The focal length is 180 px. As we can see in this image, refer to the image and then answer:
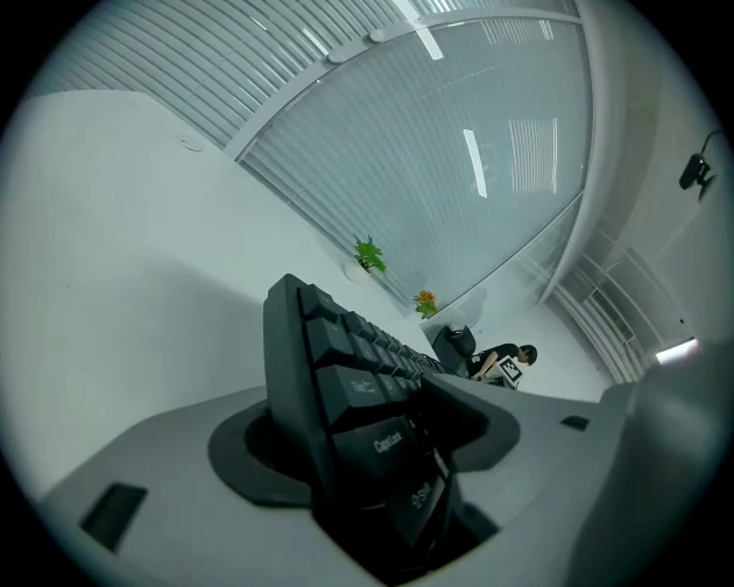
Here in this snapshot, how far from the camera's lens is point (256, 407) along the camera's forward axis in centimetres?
6.5

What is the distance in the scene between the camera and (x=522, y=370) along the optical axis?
30.8 cm

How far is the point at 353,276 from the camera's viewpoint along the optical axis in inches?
16.92

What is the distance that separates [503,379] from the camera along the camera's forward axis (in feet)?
0.996

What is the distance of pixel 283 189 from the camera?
38.2 cm

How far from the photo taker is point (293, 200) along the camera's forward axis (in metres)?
0.411

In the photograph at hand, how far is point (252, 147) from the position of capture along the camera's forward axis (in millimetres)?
286

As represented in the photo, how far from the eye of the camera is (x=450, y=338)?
1.378m
